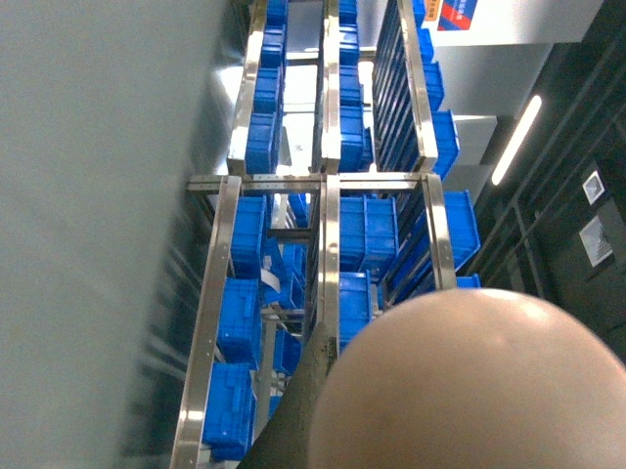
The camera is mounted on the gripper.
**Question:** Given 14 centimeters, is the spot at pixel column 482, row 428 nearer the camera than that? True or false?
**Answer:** True

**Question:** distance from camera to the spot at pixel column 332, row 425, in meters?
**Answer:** About 0.077 meters from the camera.

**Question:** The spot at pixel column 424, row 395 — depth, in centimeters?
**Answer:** Roughly 6.9 centimeters.

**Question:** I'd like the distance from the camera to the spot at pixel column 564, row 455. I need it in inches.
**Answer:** About 2.4 inches.

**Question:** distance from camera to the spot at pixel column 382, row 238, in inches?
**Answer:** Depth: 79.5 inches.

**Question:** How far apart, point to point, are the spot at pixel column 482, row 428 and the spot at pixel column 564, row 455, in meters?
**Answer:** Somewhere around 0.012 meters.

